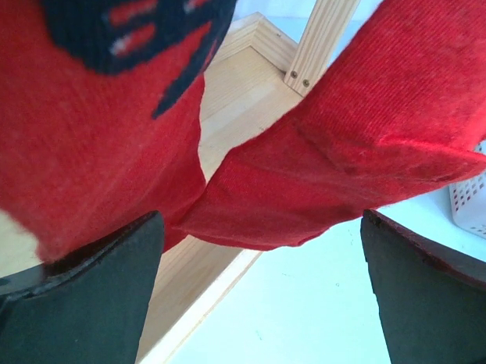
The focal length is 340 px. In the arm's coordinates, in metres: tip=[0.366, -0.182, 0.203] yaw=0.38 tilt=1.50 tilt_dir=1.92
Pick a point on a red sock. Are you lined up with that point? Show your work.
Red sock: pixel (460, 55)
Where the gripper would land, going straight down: (262, 217)
Gap right in the picture ≈ 0.003 m
Gap up in the picture ≈ -0.019 m (measured in the arm's xy plane; from this camera angle, the point appears above the landing spot)
Picture right, in the arm's axes = (cos(yaw), sin(yaw)) = (cos(0.38), sin(0.38)) = (0.929, 0.371)
Picture up, in the arm's axes = (-sin(yaw), cos(yaw)) = (-0.371, 0.929)
Move = gap right * picture right + gap up * picture up = 0.003 * (0.929, 0.371) + (-0.019) * (-0.371, 0.929) = (0.010, -0.017) m
Target = tip + move = (0.366, -0.182) + (0.010, -0.017) = (0.376, -0.199) m
Length of the move = sqrt(0.010^2 + (-0.017)^2) = 0.01972 m
Lined up (within 0.02 m)? 0.01972 < 0.02, so yes
